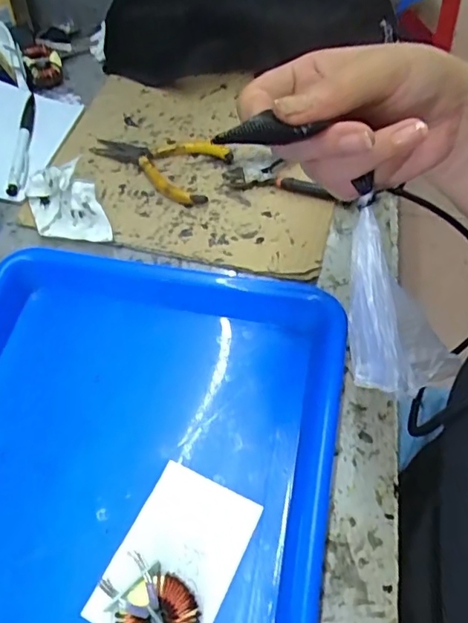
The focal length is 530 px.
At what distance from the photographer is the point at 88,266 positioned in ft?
1.241

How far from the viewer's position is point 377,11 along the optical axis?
1.512 ft

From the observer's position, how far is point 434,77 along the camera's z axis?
259 millimetres

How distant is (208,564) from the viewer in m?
0.293

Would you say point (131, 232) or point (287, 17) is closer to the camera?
point (131, 232)

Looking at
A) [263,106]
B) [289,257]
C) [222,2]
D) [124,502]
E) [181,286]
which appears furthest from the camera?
[222,2]

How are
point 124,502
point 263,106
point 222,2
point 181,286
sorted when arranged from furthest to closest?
1. point 222,2
2. point 181,286
3. point 124,502
4. point 263,106

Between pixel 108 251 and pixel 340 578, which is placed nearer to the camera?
pixel 340 578

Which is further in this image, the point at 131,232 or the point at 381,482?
the point at 131,232

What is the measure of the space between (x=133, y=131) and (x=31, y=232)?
138 millimetres

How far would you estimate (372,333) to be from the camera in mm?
261

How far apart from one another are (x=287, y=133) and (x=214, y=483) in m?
0.201

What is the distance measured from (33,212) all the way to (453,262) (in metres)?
1.175

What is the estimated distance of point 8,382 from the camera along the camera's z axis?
0.355 metres

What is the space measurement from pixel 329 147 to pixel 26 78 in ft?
1.326

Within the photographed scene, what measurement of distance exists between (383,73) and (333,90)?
1.06 inches

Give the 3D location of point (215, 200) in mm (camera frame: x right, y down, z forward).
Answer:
(-16, -93, 440)

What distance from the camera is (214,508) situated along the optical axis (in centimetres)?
30.8

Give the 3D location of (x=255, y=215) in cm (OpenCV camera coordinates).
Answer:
(1.7, -7.8, 43.2)

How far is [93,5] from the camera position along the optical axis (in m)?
0.603

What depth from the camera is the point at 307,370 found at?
34.7 centimetres

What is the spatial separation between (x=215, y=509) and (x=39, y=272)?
0.209m

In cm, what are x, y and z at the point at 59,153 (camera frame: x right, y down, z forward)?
(-16.2, -14.7, 48.1)
